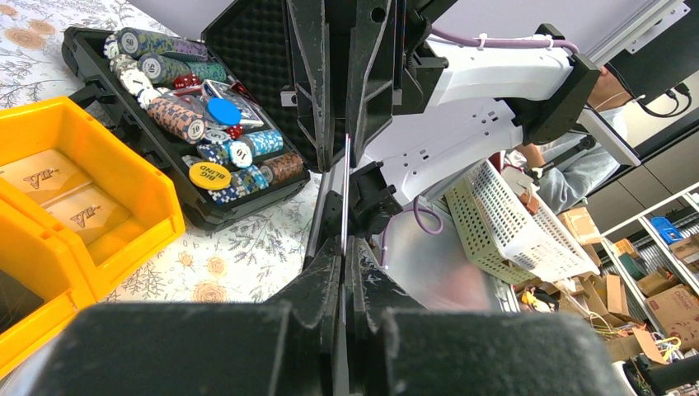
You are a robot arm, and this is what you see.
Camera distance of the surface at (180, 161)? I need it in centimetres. approx. 44.1 cm
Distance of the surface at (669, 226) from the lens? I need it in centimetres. approx. 352.1 cm
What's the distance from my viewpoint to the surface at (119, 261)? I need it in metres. approx. 0.331 m
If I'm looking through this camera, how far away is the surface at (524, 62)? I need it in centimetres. approx. 37.5 cm
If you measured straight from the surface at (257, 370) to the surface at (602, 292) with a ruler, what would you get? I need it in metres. approx. 3.940 m
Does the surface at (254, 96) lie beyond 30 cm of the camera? yes
